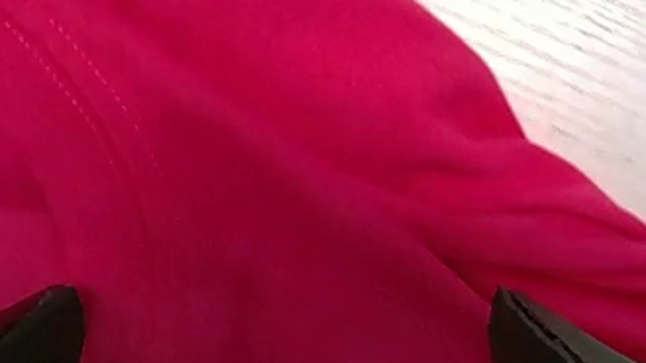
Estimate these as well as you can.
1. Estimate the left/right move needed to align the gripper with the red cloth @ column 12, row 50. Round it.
Roughly 2 inches to the left.
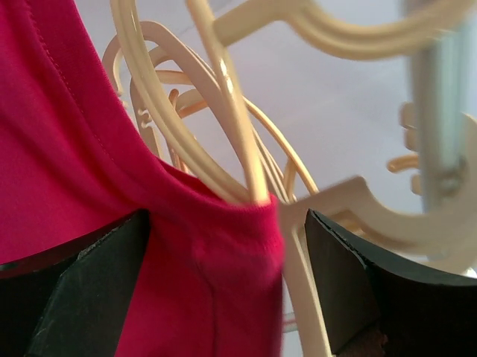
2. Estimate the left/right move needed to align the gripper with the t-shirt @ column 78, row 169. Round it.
Roughly 3 inches to the left.
